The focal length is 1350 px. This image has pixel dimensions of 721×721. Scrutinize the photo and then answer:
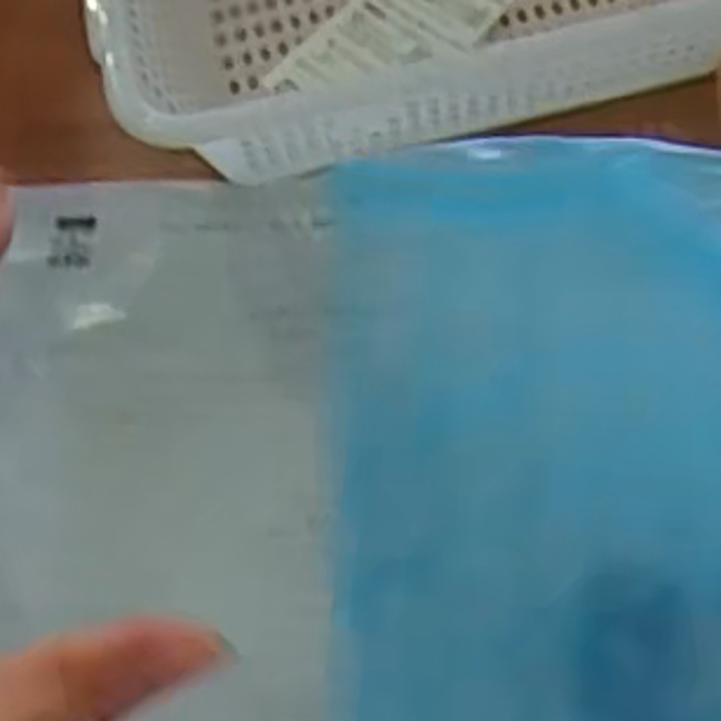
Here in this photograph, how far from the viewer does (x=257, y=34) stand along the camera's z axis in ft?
2.50

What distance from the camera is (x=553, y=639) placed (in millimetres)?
369

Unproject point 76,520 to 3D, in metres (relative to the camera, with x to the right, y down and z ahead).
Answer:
(-0.129, 0.072, 0.635)

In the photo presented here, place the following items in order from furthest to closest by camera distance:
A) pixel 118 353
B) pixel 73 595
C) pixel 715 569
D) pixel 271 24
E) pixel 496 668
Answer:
pixel 271 24 → pixel 118 353 → pixel 73 595 → pixel 496 668 → pixel 715 569

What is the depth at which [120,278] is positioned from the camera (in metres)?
0.70

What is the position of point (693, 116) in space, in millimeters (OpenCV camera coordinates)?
(176, -129, 697)

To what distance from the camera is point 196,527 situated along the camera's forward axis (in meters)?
0.63

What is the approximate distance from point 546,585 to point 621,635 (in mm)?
24

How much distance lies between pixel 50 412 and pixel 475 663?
341 mm

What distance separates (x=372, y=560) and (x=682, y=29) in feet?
1.27

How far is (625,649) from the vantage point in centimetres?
35.6

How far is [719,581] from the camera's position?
1.112ft

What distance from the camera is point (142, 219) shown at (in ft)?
2.36

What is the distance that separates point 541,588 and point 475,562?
0.84 inches

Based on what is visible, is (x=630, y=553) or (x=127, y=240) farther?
(x=127, y=240)

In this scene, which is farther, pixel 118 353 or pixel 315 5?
pixel 315 5

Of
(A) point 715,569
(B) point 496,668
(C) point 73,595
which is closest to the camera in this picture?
(A) point 715,569

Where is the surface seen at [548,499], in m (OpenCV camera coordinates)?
(0.051, 0.038, 0.369)

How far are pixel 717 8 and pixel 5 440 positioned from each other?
0.41m

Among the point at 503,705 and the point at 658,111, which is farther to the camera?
the point at 658,111

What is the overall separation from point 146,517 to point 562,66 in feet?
0.99

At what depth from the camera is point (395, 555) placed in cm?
39.7

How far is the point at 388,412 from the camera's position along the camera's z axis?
397 millimetres
